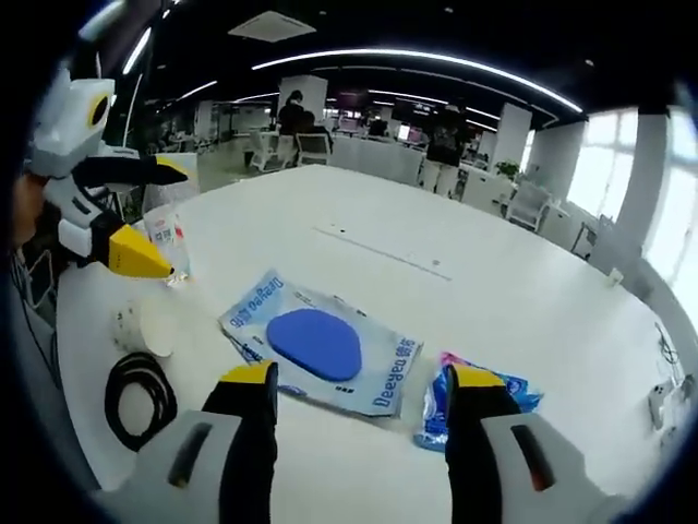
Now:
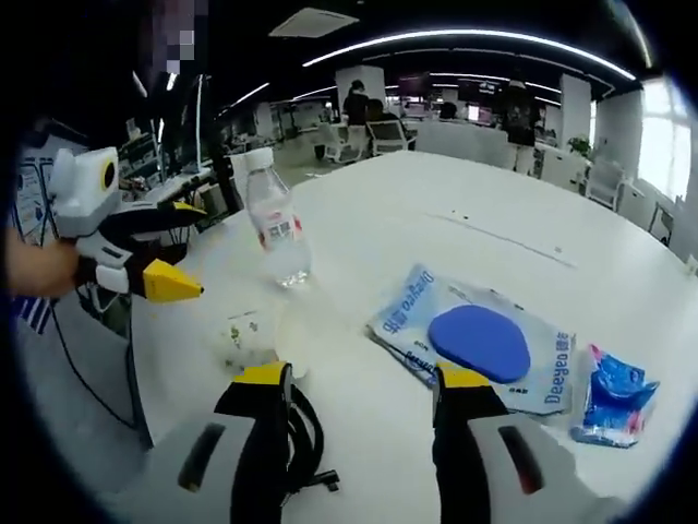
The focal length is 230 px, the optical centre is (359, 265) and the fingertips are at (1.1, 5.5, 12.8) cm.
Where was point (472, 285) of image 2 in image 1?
[318, 292]
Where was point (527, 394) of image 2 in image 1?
[353, 394]
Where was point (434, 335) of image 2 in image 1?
[270, 332]
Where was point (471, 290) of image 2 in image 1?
[316, 296]
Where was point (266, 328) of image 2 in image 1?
[138, 314]
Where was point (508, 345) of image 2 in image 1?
[341, 347]
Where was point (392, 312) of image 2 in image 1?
[239, 310]
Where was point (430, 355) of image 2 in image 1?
[263, 348]
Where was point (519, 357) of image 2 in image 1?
[350, 359]
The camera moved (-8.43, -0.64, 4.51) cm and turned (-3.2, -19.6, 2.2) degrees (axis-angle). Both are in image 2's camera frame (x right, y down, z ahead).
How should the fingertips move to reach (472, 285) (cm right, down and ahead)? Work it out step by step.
In image 1: (318, 292)
Lens distortion: too large to triangulate
Depth by eye ~ 25.2 cm
Right of the camera ~ 13.5 cm
Down from the camera ~ 2.4 cm
From the fingertips = (right, down, depth) - fingertips = (13.5, 2.4, 25.2) - (1.1, 5.5, 12.8) = (12.4, -3.1, 12.4) cm
Between the fingers? no
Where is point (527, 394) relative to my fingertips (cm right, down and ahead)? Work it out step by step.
In image 1: (353, 394)
Lens distortion: too large to triangulate
Depth by eye ~ 13.9 cm
Right of the camera ~ 14.8 cm
Down from the camera ~ 11.4 cm
From the fingertips = (right, down, depth) - fingertips = (14.8, 11.4, 13.9) - (1.1, 5.5, 12.8) = (13.7, 5.9, 1.1) cm
Between the fingers? no
